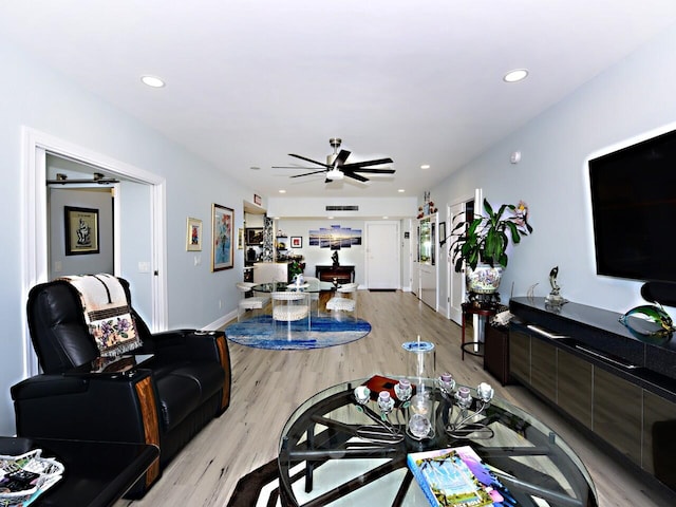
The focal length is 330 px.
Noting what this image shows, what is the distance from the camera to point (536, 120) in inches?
124

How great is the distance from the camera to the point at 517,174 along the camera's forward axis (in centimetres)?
354

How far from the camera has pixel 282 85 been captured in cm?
253

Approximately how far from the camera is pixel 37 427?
5.78 ft

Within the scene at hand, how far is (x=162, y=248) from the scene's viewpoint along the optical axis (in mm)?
3627

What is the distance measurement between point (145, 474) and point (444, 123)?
3.62 meters

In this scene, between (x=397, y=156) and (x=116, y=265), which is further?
(x=397, y=156)

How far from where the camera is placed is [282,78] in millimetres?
2432

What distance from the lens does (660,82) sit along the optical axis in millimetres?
1924

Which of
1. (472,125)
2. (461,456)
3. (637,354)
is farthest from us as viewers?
(472,125)

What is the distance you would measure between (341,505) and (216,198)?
4.68 meters

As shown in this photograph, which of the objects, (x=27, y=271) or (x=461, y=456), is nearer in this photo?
(x=461, y=456)

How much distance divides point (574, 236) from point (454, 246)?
8.43 ft

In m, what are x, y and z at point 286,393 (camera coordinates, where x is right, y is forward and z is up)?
(-0.46, 2.90, -1.24)

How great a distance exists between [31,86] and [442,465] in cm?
319

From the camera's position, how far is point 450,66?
2268 millimetres

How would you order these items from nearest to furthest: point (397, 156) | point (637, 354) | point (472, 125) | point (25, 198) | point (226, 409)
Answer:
point (637, 354) → point (25, 198) → point (226, 409) → point (472, 125) → point (397, 156)

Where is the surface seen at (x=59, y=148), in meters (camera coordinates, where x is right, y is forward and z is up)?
(-1.99, 2.34, 0.75)

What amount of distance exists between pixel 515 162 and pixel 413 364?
2.43 m

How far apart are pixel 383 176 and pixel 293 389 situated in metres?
3.99

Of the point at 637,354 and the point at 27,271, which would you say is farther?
the point at 27,271

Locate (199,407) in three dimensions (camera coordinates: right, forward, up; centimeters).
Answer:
(-93, 220, -103)

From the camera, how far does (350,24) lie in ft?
6.02
